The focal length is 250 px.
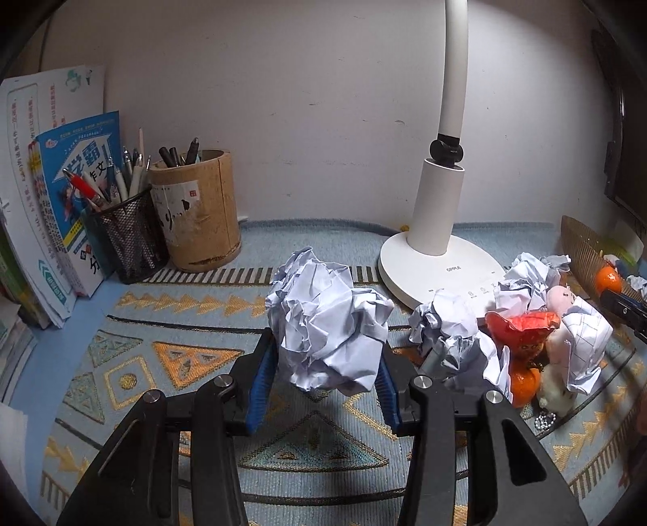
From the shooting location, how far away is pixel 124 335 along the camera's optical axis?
0.175 m

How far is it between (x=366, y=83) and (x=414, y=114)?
6.9 cm

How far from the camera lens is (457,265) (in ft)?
0.799

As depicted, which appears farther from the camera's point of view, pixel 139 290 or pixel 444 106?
pixel 139 290

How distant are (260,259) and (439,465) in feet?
0.850

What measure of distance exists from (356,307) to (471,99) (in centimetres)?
32.4

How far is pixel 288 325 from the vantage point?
89mm

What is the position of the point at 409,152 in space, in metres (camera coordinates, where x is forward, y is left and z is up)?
(0.271, -0.110, 0.145)

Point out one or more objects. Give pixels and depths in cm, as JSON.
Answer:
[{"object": "crumpled paper ball", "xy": [330, 323], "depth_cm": 9.0}]

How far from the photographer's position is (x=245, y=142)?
26.2 cm

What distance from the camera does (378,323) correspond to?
3.65 inches

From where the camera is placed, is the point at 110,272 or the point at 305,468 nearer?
the point at 305,468

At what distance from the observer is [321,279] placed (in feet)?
0.327

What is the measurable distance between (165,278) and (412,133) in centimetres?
33.8

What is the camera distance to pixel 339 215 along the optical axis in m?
0.320

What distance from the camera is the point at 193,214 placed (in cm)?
21.7

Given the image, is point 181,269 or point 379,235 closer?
point 181,269

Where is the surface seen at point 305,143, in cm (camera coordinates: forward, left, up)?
(26.7, 1.8, 14.8)
